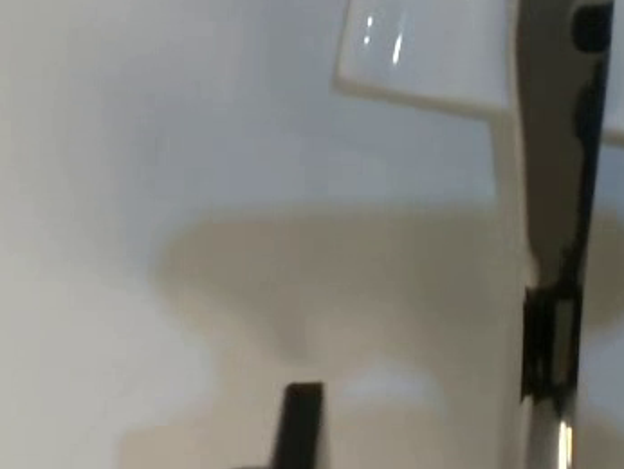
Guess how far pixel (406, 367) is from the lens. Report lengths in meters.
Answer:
0.222 meters
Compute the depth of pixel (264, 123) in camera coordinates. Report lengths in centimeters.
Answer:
22.7 centimeters
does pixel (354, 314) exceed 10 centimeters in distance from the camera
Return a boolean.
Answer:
true
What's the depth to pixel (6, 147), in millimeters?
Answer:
244 millimeters
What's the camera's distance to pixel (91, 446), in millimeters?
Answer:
243 millimeters
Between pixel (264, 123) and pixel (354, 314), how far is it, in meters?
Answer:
0.044 meters
